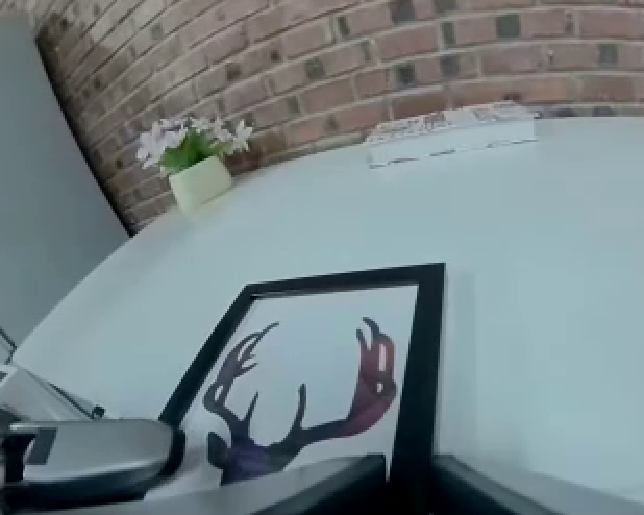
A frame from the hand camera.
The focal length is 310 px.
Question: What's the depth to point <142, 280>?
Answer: around 41.7 cm

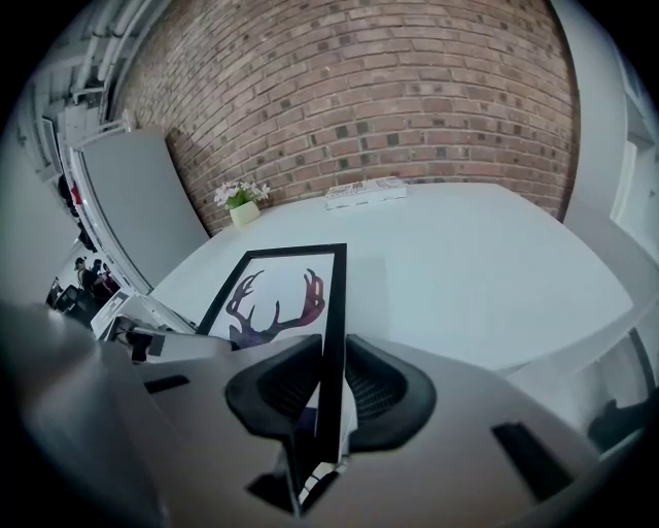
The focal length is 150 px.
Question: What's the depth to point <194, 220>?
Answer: around 76.5 cm

